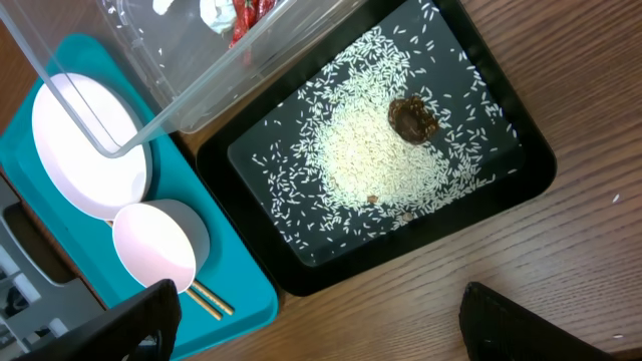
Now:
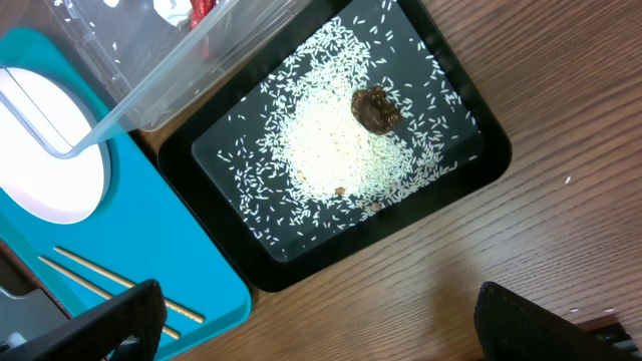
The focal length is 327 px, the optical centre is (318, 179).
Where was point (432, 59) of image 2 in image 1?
[474, 70]
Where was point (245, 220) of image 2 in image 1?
[276, 223]
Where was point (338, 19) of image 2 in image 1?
[378, 28]
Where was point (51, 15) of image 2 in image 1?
[105, 22]
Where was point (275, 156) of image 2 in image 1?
[309, 162]
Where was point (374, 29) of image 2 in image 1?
[415, 39]
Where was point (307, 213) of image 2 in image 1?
[338, 219]
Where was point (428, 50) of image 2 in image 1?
[470, 61]
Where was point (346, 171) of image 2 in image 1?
[380, 180]
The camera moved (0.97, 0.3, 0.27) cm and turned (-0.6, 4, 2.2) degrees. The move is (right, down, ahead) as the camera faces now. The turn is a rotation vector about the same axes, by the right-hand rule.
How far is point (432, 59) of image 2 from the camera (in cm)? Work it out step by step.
In image 1: (474, 70)
Lens distortion: small
Without the rotation = (474, 70) rotated by (0.6, -4, -2.2) degrees = (443, 64)
Disparity in x = 443 − 432 = 11 px
Pixels from centre = 443 − 318 = 125 px
Depth = (focal length × move right − pixels from centre × move ahead) / disparity = (327 × 0.97 − 125 × 0.27) / 11 = (317.19 − 33.75) / 11 = 283.44 / 11 = 25.8 cm
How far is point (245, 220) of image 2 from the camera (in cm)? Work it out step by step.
In image 1: (276, 223)
Lens distortion: small
Without the rotation = (276, 223) rotated by (0.6, -4, -2.2) degrees = (254, 222)
Disparity in x = 254 − 245 = 9 px, too small to triangulate
Estimated depth ≈ 35.9 cm
